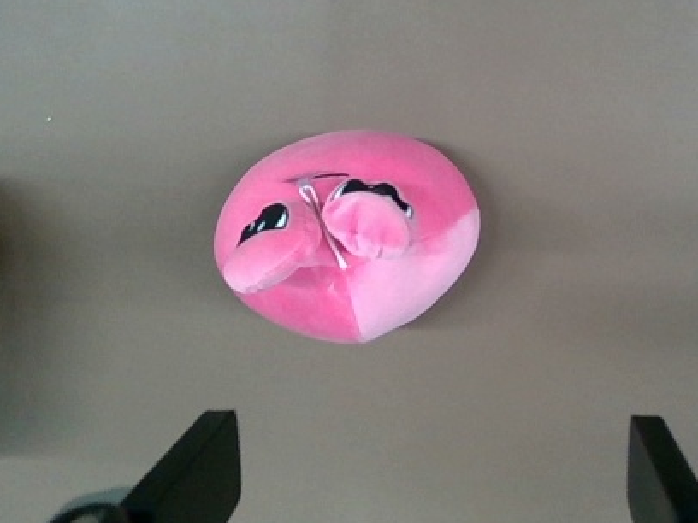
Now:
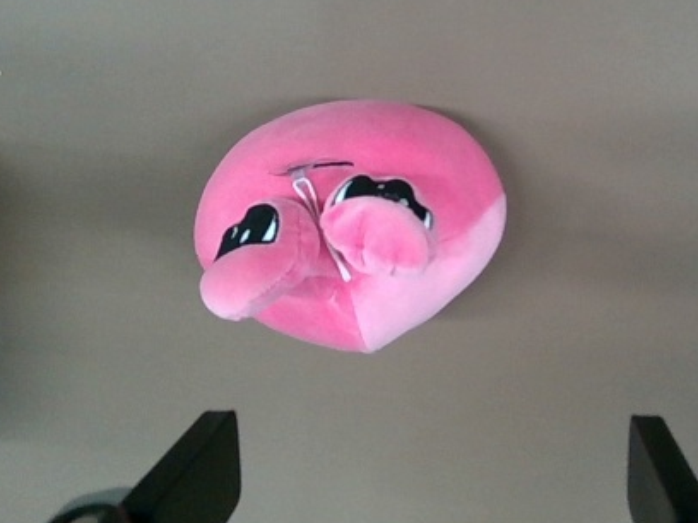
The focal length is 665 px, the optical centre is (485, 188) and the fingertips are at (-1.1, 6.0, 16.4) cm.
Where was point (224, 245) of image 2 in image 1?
[243, 236]
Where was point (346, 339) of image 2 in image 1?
[343, 326]
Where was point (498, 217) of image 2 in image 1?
[473, 225]
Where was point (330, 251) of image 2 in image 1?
[330, 242]
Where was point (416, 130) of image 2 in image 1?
[401, 150]
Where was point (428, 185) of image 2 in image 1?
[411, 191]
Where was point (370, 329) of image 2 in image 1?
[364, 315]
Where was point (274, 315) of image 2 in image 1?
[281, 306]
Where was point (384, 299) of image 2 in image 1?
[375, 287]
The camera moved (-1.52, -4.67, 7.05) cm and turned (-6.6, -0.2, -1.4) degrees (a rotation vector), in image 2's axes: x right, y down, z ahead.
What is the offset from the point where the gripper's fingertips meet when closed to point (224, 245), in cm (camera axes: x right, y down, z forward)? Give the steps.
Same point in image 1: (243, 236)
Lens distortion: small
Corrected for the turn = (243, 236) rotated by (6.6, 0.2, 1.4) degrees = (246, 153)
Disparity in y = 153 - 245 = -92 px
Pixels from centre = 153 - 188 = -35 px
Depth = (focal length * move down - pixels from centre * move ahead) / disparity = (665 * (-4.67) - (-35) * 7.05) / (-92) = (-3105.55 - (-246.75)) / (-92) = -2858.8 / (-92) = 31.1 cm
Right of the camera = (x - centre x) * depth / focal length = (224 - 485) * 31.1 / 665 = -12.2 cm
Down from the camera = (y - centre y) * depth / focal length = (245 - 188) * 31.1 / 665 = 2.7 cm
From the fingertips = (right, down, depth) - fingertips = (-12.2, 2.7, 31.1) - (-1.1, 6.0, 16.4) = (-11.1, -3.3, 14.7) cm
Would the fingertips close on that exact spot? no
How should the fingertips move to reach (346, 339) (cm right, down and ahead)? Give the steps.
Same point in image 1: (343, 326)
Lens distortion: small
Corrected for the turn = (343, 326) rotated by (6.6, 0.2, 1.4) degrees = (345, 244)
Disparity in y = 244 - 339 = -95 px
Pixels from centre = 244 - 188 = 56 px
Depth = (focal length * move down - pixels from centre * move ahead) / disparity = (665 * (-4.67) - 56 * 7.05) / (-95) = (-3105.55 - 394.8) / (-95) = -3500.35 / (-95) = 36.8 cm
Right of the camera = (x - centre x) * depth / focal length = (346 - 485) * 36.8 / 665 = -7.7 cm
Down from the camera = (y - centre y) * depth / focal length = (339 - 188) * 36.8 / 665 = 8.4 cm
From the fingertips = (right, down, depth) - fingertips = (-7.7, 8.4, 36.8) - (-1.1, 6.0, 16.4) = (-6.6, 2.4, 20.4) cm
Would the fingertips close on that exact spot? no
